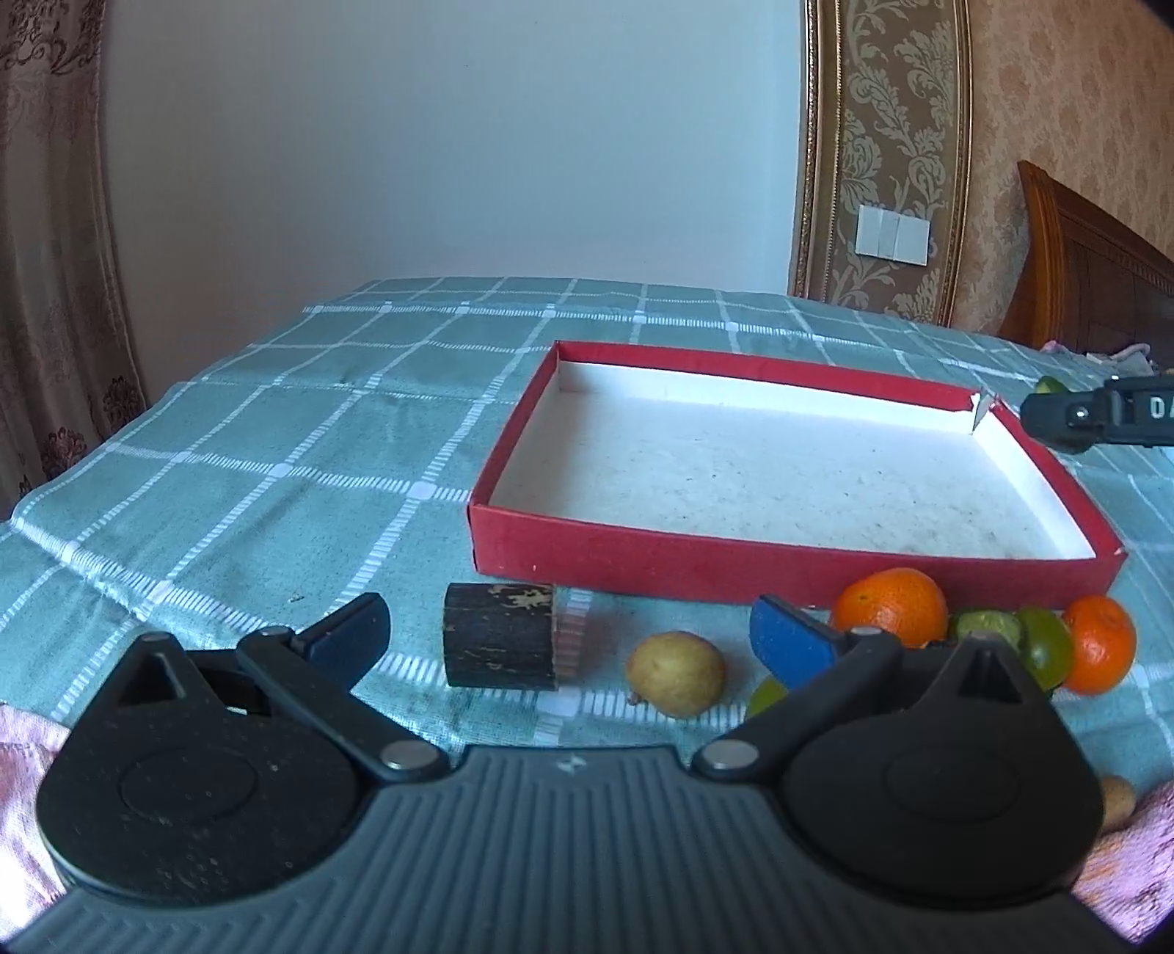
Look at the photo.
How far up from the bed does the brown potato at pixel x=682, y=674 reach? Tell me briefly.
It stands 1.0 in high.
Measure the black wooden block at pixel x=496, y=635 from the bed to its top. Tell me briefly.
It stands 1.3 in high.
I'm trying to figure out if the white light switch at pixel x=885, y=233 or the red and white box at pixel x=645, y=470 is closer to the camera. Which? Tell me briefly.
The closer one is the red and white box.
